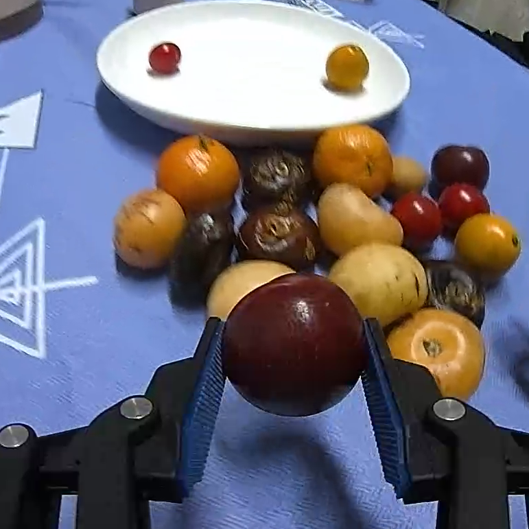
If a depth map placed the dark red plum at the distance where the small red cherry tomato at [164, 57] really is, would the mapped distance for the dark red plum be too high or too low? Too high.
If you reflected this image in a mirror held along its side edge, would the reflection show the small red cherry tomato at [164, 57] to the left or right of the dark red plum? Right.
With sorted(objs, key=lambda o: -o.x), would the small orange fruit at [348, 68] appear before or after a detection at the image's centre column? Before.
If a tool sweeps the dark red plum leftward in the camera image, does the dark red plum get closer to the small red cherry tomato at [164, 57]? Yes.
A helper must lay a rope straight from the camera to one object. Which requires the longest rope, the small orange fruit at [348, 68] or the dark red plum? The small orange fruit.
